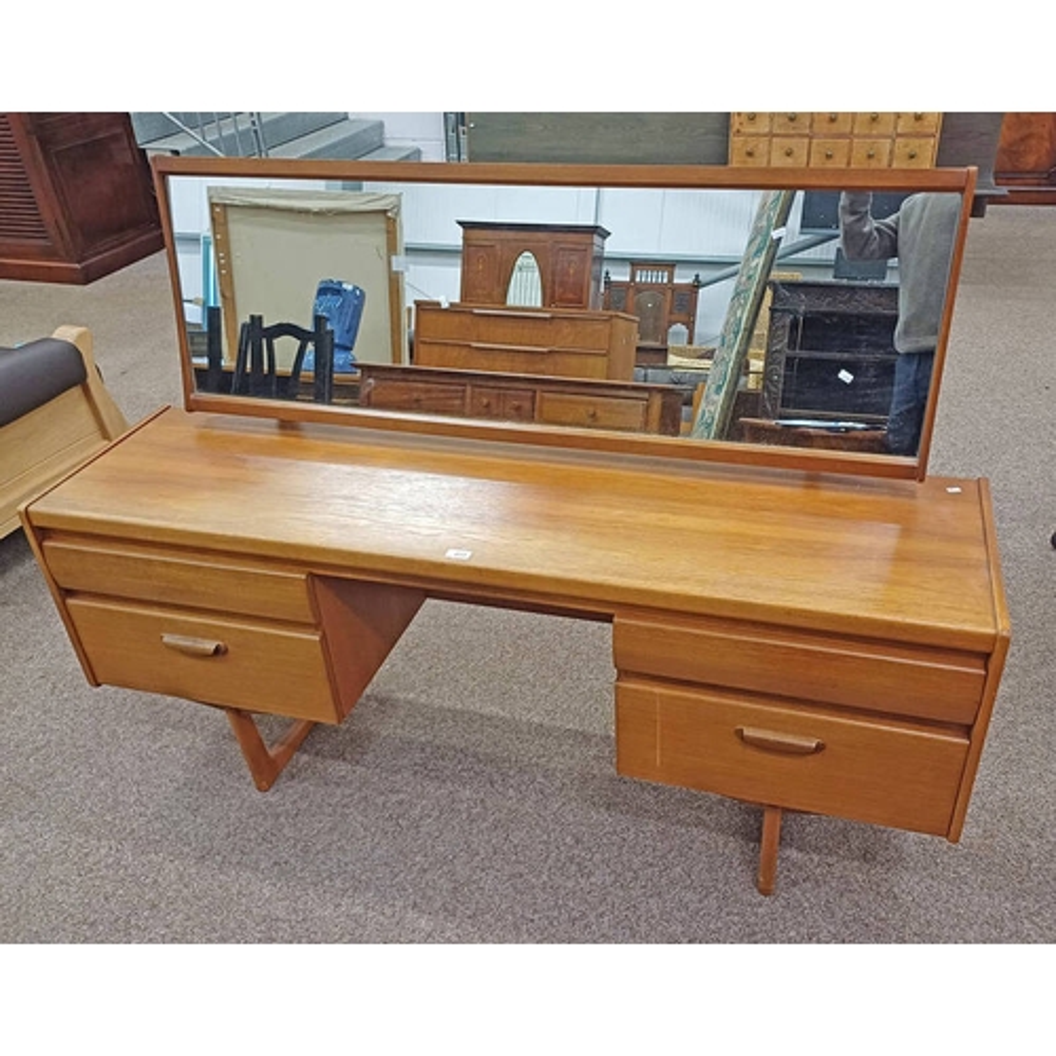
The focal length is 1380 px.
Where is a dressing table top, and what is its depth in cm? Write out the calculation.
Position in the image: (556, 529)
Endpoints: (58, 486), (995, 571)
Apparent size = sqrt((995 - 58)^2 + (571 - 486)^2) = 941 px
Real size: about 144.2 cm
Depth = focal length * real size / apparent size = 1380 * 144.2 / 941 = 211.5 cm
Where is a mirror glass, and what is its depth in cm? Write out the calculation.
Position in the image: (579, 298)
Endpoints: (174, 260), (947, 324)
Apparent size = sqrt((947 - 174)^2 + (324 - 260)^2) = 776 px
Real size: about 124.3 cm
Depth = focal length * real size / apparent size = 1380 * 124.3 / 776 = 221.0 cm
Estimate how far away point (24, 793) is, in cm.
263.1
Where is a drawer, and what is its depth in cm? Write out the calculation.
Position in the image: (803, 666)
Endpoints: (613, 640), (981, 691)
Apparent size = sqrt((981 - 613)^2 + (691 - 640)^2) = 372 px
Real size: about 52.2 cm
Depth = focal length * real size / apparent size = 1380 * 52.2 / 372 = 193.6 cm
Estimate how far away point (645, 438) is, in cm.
223.5
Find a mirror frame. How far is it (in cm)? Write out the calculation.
Position in the image: (569, 180)
Endpoints: (170, 275), (949, 326)
Apparent size = sqrt((949 - 170)^2 + (326 - 275)^2) = 781 px
Real size: about 122.6 cm
Depth = focal length * real size / apparent size = 1380 * 122.6 / 781 = 216.6 cm
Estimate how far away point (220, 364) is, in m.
2.421
